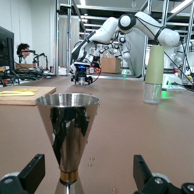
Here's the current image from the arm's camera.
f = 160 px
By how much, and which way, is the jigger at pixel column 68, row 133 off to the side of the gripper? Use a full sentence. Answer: The horizontal offset in the image from the tool tip to the jigger at pixel column 68, row 133 is 1.0 cm left.
